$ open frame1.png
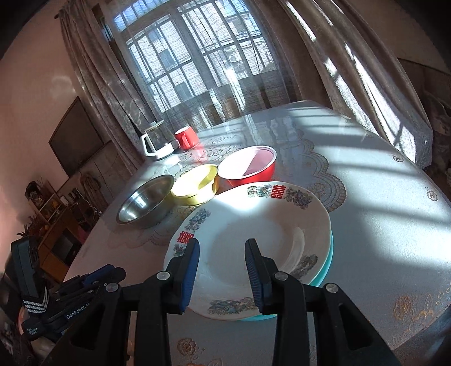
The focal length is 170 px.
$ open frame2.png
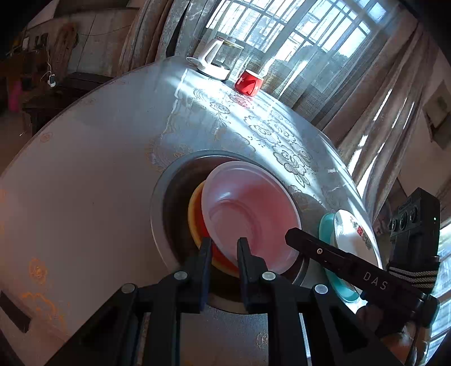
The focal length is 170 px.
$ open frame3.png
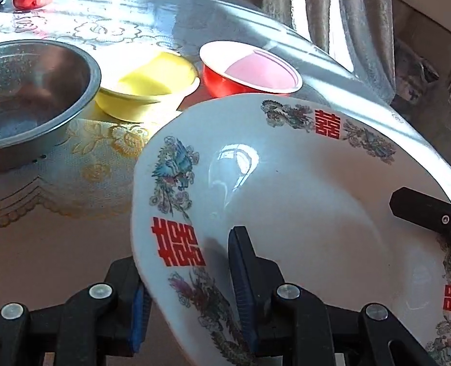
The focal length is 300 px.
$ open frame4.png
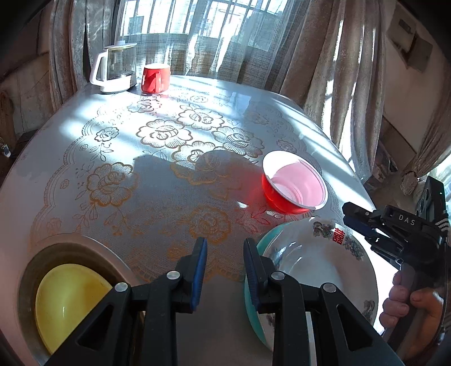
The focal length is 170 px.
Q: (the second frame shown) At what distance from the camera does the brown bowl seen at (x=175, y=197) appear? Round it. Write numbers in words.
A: Fifteen centimetres.
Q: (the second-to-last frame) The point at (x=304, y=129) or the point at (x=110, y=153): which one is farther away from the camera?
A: The point at (x=110, y=153).
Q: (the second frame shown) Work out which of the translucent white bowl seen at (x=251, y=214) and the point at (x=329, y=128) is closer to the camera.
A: The translucent white bowl seen at (x=251, y=214).
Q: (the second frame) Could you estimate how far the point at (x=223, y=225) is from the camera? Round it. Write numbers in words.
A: Nineteen centimetres.
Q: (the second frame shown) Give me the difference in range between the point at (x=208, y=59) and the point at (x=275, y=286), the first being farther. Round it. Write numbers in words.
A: Thirty-nine centimetres.
